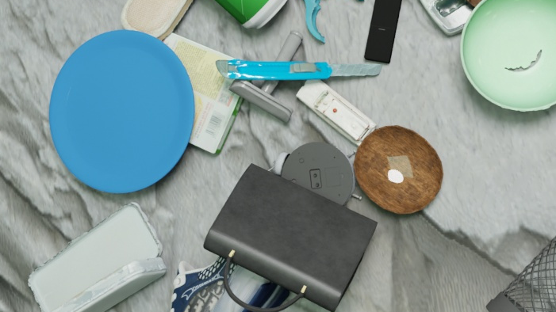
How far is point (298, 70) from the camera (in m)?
0.940
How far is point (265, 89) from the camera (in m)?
0.953
